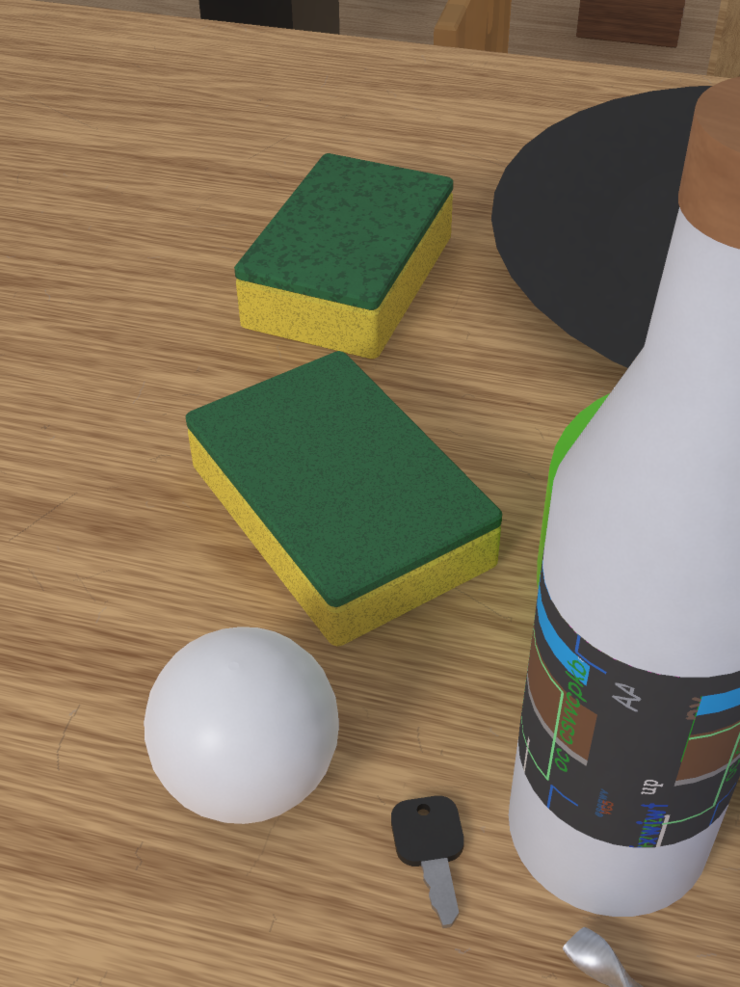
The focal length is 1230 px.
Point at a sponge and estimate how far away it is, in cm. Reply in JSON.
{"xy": [345, 254], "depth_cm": 52.0}
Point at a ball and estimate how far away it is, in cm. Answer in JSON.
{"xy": [241, 725], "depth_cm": 33.4}
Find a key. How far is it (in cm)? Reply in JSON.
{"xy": [431, 847], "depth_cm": 36.1}
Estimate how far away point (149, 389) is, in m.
0.51
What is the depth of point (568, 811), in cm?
32.1
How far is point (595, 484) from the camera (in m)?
0.26
